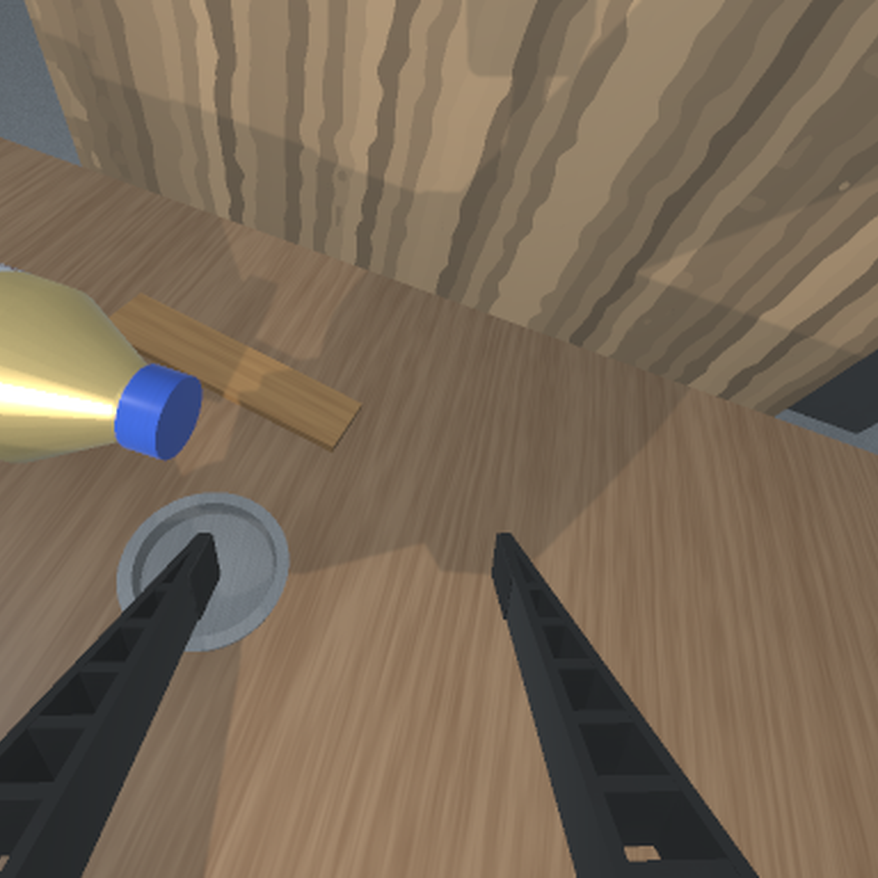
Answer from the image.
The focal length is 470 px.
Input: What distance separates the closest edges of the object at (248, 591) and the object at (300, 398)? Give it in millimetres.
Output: 39 mm
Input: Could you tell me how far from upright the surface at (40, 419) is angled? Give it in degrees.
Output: 21 deg
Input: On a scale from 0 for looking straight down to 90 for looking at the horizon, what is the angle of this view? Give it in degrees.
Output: 37 deg
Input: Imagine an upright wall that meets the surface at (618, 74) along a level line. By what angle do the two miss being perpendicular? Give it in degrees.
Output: 90 deg
